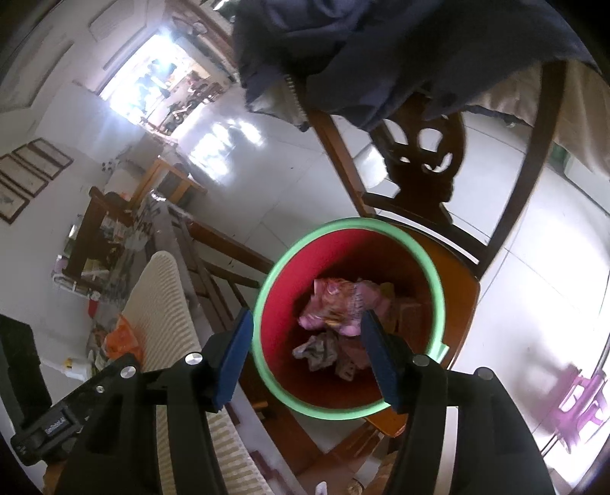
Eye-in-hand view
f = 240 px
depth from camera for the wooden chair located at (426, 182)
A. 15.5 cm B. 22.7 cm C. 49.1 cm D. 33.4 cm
D
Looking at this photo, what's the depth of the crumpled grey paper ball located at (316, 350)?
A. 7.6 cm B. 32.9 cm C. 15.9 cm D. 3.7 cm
B
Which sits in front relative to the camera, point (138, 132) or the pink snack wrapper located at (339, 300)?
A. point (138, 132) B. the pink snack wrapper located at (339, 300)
B
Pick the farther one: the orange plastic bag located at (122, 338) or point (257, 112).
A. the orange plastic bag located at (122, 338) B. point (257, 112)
B
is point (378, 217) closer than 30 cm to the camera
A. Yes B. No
B
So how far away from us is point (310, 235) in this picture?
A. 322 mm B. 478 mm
A
